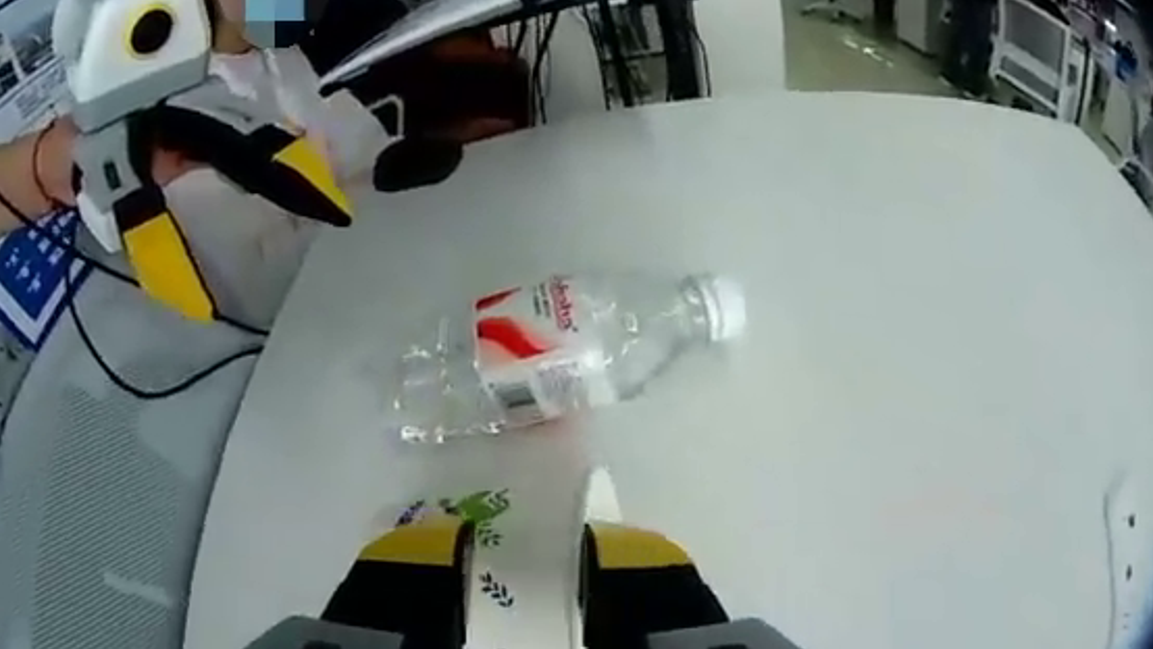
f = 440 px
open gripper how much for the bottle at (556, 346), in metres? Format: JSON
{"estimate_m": 0.056}
